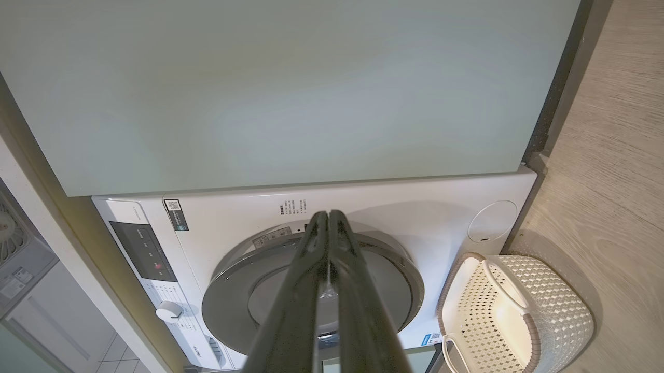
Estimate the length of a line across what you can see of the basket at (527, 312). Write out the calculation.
Real size ≈ 31.0 cm
Edge pixels: (437, 312), (590, 312)
Size in pixels = 590 − 437 = 153 px
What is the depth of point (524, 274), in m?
0.439
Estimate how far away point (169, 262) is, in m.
0.479
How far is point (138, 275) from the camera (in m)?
0.504
